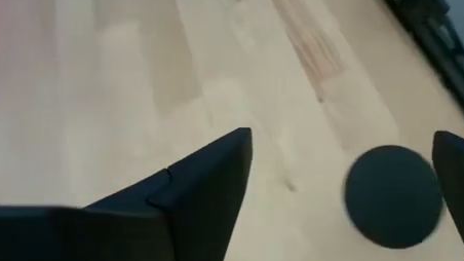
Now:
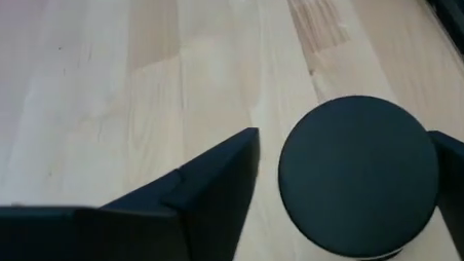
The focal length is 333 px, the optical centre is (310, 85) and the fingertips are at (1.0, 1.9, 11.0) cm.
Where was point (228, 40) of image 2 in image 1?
[244, 79]
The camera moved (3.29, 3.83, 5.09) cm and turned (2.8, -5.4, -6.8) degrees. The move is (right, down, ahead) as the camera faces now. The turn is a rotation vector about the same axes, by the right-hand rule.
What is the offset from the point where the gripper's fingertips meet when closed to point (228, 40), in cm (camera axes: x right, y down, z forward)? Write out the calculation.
Match in image 1: (244, 79)
Lens distortion: small
Corrected for the turn = (244, 79) rotated by (-2.8, 5.4, 6.8) degrees = (276, 89)
Disparity in y = 89 - 40 = 49 px
Pixels from centre = 89 - 85 = 4 px
Depth = (focal length * move down - pixels from centre * move ahead) / disparity = (333 * 3.83 - 4 * 5.09) / 49 = (1275.39 - 20.36) / 49 = 1255.03 / 49 = 25.6 cm
Right of the camera = (x - centre x) * depth / focal length = (228 - 310) * 25.6 / 333 = -6.3 cm
Down from the camera = (y - centre y) * depth / focal length = (40 - 85) * 25.6 / 333 = -3.5 cm
Offset = (right, down, depth) - fingertips = (-6.3, -3.5, 25.6) - (1.0, 1.9, 11.0) = (-7.3, -5.4, 14.6) cm
Between the fingers? no
